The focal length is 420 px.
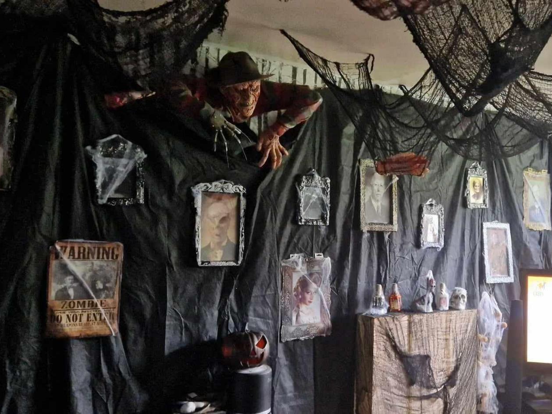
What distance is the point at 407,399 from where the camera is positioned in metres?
1.98

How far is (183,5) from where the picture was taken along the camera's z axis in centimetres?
106

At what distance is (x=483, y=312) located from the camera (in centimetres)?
244

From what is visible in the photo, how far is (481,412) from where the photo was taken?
2.30 metres

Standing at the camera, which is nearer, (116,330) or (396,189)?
(116,330)

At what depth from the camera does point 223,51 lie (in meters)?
1.75

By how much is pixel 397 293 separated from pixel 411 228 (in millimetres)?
373

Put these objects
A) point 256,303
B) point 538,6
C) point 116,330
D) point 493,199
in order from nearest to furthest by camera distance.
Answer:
point 538,6
point 116,330
point 256,303
point 493,199

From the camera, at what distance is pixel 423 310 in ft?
6.93

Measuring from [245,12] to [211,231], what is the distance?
84 centimetres

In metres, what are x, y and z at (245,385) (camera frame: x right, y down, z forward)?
(-0.11, 0.65, 1.52)

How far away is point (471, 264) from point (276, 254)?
1293mm

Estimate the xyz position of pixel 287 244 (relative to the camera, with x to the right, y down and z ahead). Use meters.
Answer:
(0.05, 0.17, 1.89)

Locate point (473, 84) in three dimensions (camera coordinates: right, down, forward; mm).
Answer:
(535, -332, 1150)

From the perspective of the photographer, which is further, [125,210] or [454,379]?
[454,379]

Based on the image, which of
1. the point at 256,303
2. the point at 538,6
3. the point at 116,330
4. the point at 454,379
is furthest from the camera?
the point at 454,379

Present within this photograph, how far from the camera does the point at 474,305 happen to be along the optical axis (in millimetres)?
2435

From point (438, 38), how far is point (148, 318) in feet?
4.35

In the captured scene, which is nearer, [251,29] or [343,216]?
[251,29]

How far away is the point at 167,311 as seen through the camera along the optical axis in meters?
1.57

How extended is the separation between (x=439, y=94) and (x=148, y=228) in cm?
121

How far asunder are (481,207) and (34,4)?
238 cm

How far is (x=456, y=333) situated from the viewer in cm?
215
